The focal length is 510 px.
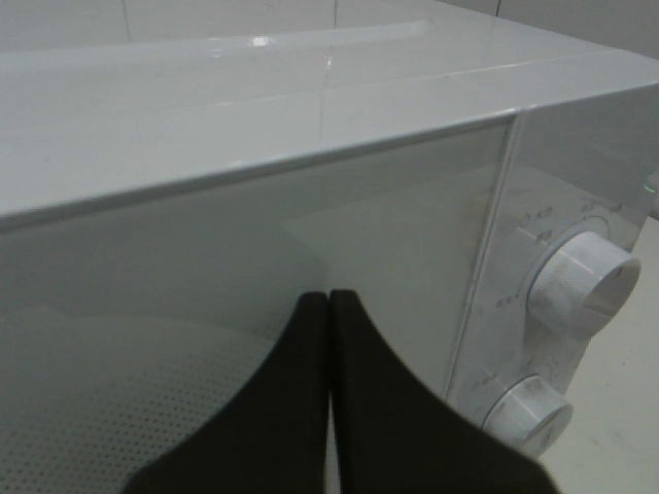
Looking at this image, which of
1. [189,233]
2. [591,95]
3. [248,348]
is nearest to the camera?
[189,233]

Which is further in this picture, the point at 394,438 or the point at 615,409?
the point at 615,409

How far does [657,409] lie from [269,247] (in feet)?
1.166

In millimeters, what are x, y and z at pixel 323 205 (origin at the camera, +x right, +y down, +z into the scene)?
(-1, -4, 109)

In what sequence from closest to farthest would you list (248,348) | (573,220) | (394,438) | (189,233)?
(394,438) → (189,233) → (248,348) → (573,220)

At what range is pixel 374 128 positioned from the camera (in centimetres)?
11.4

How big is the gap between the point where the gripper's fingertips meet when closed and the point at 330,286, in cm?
1.7

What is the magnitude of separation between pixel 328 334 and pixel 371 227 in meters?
0.031

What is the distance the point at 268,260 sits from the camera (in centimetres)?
10.8

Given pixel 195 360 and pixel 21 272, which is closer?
pixel 21 272

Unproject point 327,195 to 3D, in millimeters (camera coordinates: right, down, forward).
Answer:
(0, -6, 109)

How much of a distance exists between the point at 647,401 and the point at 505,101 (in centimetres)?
31.5

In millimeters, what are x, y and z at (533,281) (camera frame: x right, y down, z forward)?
(71, 20, 175)

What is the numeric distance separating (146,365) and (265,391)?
36 millimetres

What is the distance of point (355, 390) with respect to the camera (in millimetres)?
78

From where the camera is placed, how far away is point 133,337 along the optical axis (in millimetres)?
98

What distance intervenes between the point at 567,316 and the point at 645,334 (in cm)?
30.0

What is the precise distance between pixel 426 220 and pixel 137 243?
7.2 cm

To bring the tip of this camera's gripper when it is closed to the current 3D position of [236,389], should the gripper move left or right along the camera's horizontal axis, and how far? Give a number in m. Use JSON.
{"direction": "left", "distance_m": 0.021}

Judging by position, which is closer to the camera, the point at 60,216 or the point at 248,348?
the point at 60,216

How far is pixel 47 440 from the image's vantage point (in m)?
0.098

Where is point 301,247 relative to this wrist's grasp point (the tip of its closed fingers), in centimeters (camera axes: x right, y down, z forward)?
(-0.6, -2.7, -1.0)

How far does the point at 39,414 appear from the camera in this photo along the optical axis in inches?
3.70

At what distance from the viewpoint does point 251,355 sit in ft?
0.383

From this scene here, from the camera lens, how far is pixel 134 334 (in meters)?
0.097

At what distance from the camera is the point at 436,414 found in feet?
0.232

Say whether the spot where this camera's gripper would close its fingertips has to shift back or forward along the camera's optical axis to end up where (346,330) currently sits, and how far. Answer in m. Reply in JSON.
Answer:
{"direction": "back", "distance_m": 0.024}
